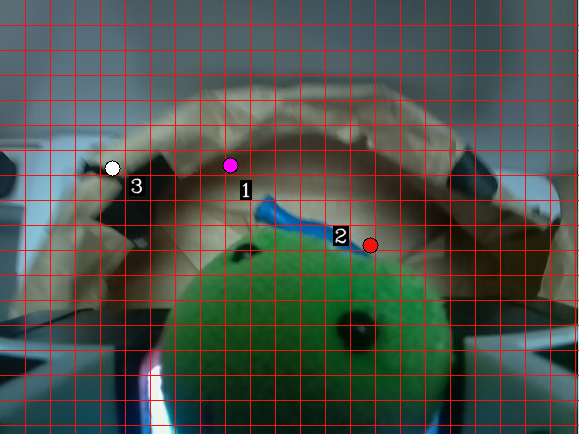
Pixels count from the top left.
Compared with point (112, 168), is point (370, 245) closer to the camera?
no
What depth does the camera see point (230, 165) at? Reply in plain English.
The z-distance from the camera to point (230, 165) is 21.0 centimeters.
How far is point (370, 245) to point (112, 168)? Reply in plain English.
The estimated distance from point (112, 168) to point (370, 245) is 16.6 centimeters.
